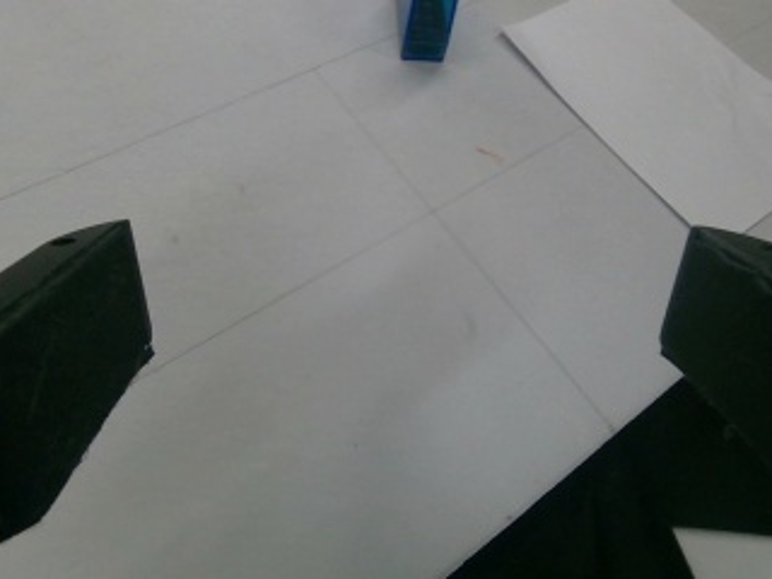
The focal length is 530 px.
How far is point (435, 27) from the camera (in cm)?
23.5
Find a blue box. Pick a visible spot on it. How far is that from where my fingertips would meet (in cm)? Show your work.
Where the fingertips would meet: pixel (392, 266), depth ≈ 10.8 cm
Blue box: pixel (430, 25), depth ≈ 23.4 cm
Forward = object depth − fingertip depth = 23.4 − 10.8 = 12.6 cm
Right of the fingertips ≈ 2.3 cm
Down from the fingertips ≈ -11.4 cm
Distance = √(forward² + right² + down²) = √(12.6² + 2.3² + (-11.4)²) = 17.1 cm
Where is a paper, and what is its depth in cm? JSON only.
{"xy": [691, 109], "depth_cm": 25.4}
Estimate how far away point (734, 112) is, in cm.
25.6
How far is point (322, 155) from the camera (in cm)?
22.1
